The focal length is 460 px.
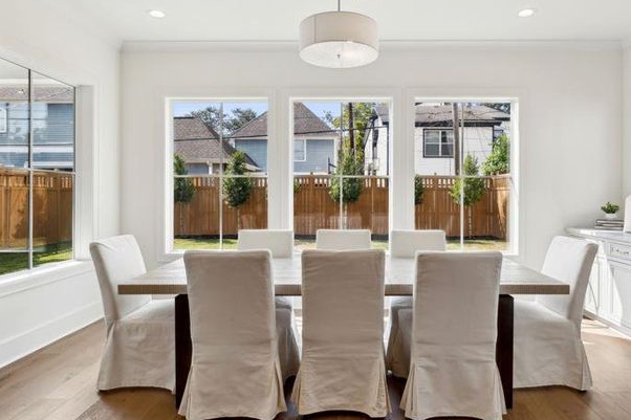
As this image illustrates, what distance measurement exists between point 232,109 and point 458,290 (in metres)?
3.39

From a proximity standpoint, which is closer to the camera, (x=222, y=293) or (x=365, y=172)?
(x=222, y=293)

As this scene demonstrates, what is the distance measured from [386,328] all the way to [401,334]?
1.11 metres

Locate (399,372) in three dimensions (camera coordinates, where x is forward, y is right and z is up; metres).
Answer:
(2.91, 0.54, -1.01)

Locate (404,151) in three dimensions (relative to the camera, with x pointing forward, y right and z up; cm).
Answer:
(464, 91, 60)

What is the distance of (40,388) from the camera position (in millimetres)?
2974

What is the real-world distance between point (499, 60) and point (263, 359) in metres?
3.75

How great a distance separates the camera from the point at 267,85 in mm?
4751

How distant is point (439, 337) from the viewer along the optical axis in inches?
92.9

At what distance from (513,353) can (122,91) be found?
4379mm

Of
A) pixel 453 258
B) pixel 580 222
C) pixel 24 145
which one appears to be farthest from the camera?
pixel 580 222

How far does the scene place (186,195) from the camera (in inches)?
197

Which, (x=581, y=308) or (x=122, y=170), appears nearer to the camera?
(x=581, y=308)

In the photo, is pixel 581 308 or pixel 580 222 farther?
pixel 580 222

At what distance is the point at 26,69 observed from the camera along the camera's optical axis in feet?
12.1

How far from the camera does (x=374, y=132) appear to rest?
15.7 feet

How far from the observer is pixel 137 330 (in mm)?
2886

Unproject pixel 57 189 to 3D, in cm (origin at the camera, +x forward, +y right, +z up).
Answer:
(414, -218, 19)

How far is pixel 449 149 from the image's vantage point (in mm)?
4721

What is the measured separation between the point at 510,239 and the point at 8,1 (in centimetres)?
472

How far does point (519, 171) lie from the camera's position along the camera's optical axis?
453cm

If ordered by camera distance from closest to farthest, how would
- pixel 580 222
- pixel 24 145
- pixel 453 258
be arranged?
pixel 453 258 < pixel 24 145 < pixel 580 222

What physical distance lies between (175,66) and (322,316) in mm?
3500
